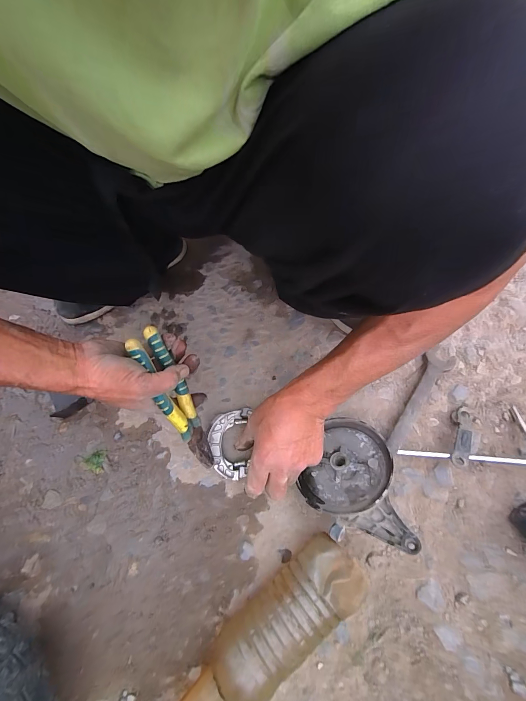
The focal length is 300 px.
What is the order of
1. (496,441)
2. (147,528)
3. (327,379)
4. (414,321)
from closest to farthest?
(414,321)
(327,379)
(147,528)
(496,441)

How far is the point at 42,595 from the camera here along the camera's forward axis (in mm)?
376

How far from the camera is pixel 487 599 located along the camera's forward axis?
366 mm

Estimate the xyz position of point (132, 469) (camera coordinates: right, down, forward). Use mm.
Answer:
(-197, 180, 438)

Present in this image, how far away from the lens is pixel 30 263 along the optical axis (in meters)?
0.421

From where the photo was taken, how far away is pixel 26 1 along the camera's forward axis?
0.457ft

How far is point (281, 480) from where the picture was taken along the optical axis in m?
0.348

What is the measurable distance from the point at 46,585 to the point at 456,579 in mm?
533

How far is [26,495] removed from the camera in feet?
1.393

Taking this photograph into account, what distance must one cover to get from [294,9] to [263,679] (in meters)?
0.509

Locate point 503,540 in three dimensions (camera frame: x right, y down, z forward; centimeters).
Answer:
(31.6, 25.2, 39.8)

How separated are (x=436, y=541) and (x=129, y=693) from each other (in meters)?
0.424

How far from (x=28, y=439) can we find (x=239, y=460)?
13.34 inches

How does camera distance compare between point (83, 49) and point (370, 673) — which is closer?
point (83, 49)

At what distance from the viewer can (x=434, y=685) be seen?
1.098 ft

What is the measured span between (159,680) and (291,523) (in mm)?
238

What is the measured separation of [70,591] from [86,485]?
0.130m

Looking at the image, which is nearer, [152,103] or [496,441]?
[152,103]

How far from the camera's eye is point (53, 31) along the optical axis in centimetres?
14.9

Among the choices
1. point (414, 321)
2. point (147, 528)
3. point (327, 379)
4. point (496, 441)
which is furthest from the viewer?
point (496, 441)

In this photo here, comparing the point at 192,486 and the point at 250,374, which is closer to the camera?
the point at 192,486

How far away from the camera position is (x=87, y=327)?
541 mm

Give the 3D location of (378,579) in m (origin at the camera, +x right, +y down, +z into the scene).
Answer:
(0.149, 0.301, 0.385)
